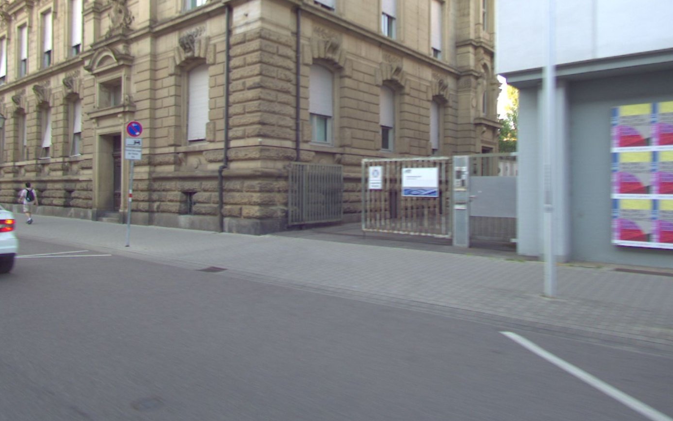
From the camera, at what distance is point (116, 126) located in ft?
63.1

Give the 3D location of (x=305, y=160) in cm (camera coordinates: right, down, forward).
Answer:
(-103, -163, 1620)

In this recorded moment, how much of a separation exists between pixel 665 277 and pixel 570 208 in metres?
1.96

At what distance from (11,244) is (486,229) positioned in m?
9.17

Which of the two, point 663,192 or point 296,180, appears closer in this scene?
point 663,192

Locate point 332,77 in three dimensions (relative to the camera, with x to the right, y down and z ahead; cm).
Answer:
(-15, -486, 1806)

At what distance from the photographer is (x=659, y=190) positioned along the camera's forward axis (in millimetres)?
8887

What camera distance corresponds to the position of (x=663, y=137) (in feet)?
28.8

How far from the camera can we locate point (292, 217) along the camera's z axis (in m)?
15.3

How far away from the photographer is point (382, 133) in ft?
69.3

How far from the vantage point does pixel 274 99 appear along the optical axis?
14722mm

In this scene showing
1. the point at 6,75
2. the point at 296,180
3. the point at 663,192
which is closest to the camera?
the point at 663,192

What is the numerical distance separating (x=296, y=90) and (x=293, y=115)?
33.3 inches

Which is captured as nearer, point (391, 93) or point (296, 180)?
point (296, 180)

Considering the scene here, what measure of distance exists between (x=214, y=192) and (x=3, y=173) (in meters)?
21.9

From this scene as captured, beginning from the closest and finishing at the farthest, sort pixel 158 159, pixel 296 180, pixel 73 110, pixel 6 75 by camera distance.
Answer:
1. pixel 296 180
2. pixel 158 159
3. pixel 73 110
4. pixel 6 75

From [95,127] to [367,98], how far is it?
1176 centimetres

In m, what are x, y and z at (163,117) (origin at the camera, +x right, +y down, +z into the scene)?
(-6.52, -3.39, 17.89)

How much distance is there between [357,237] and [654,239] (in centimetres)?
699

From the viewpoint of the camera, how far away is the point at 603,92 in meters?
9.44

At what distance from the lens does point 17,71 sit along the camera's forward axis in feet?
90.4

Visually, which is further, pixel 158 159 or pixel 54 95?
pixel 54 95

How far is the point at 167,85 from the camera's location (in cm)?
1771
